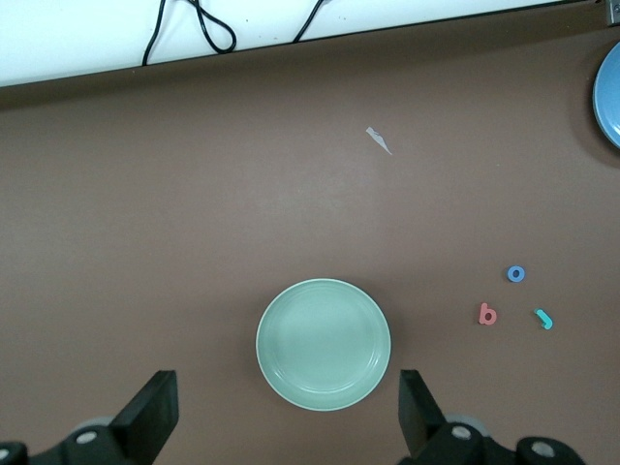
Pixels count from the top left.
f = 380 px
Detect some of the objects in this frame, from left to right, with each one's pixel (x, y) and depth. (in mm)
1. green plate: [323, 344], 571 mm
2. red letter b: [487, 316], 569 mm

